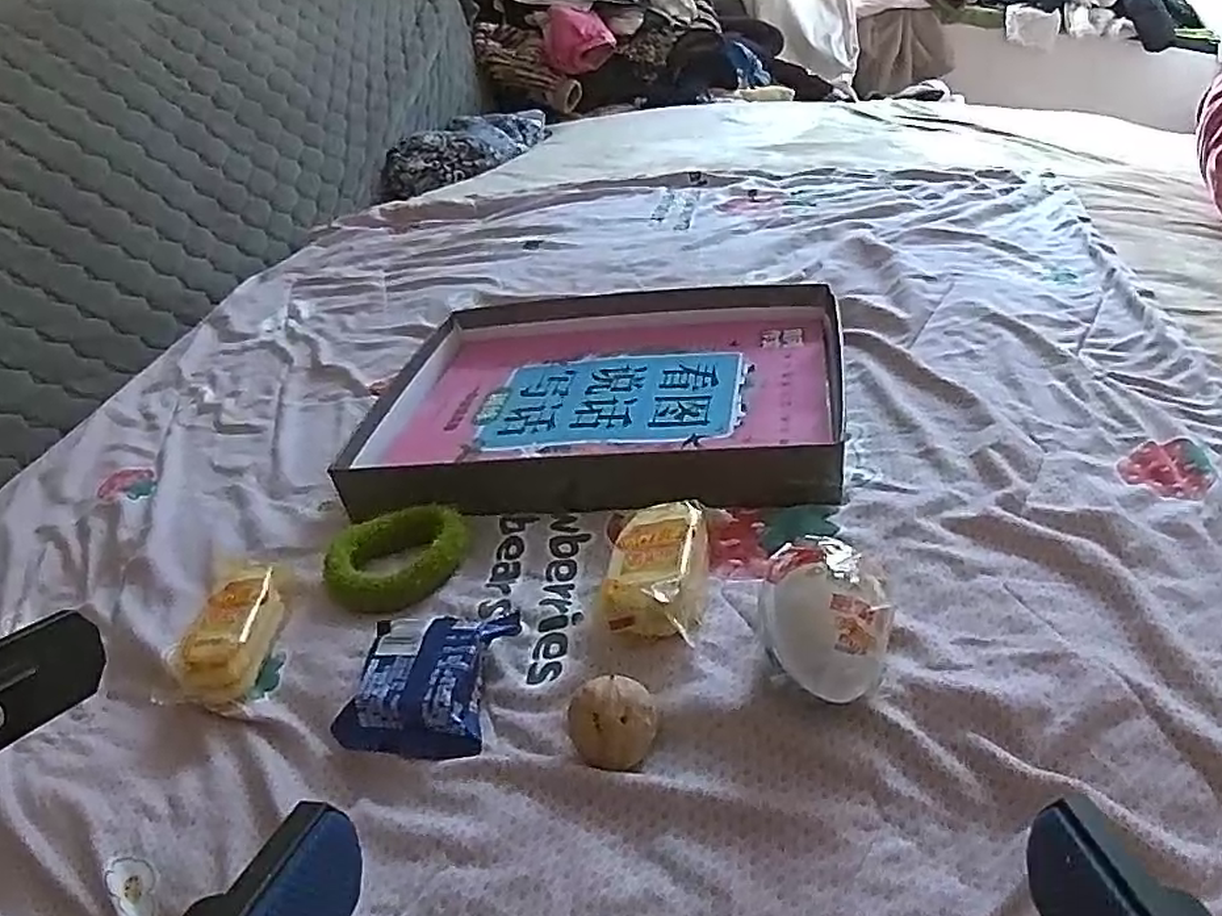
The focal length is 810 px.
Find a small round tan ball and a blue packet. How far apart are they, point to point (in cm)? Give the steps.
Small round tan ball: at (615, 719), depth ≈ 28.6 cm
Blue packet: at (418, 695), depth ≈ 30.9 cm
Difference in the image plane ≈ 8.3 cm
Depth difference = 30.9 - 28.6 = 2.3 cm
Distance = sqrt(difference in the image plane^2 + depth difference^2) = sqrt(8.3^2 + 2.3^2) = 8.6 cm
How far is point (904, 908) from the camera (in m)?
0.239
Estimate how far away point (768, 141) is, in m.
1.204
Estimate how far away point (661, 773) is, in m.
0.288
